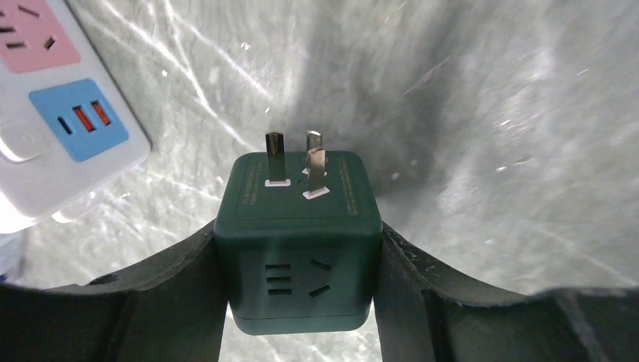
- Which way do you tap the white power strip @ 74,139, right or left in this view, to open the gap between it and the dark green cube plug @ 298,243?
- left
- Suppose the dark green cube plug @ 298,243 stays put and the white power strip @ 74,139 is blown toward it. Would the white power strip @ 74,139 drift to the right in the photo?
- yes
